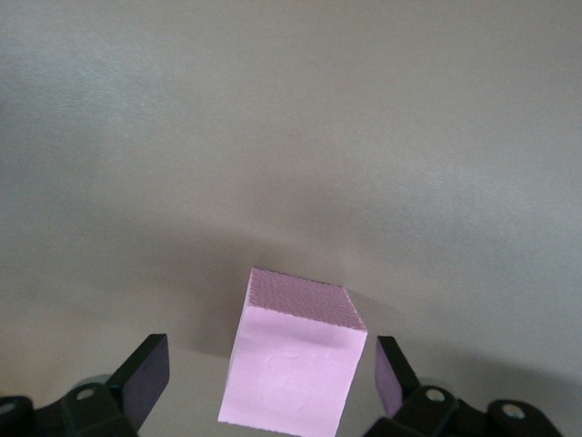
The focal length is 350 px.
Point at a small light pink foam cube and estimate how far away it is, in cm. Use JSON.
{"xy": [302, 332], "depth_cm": 16.5}
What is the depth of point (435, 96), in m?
0.205
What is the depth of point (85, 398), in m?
0.102
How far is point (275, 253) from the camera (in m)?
0.218
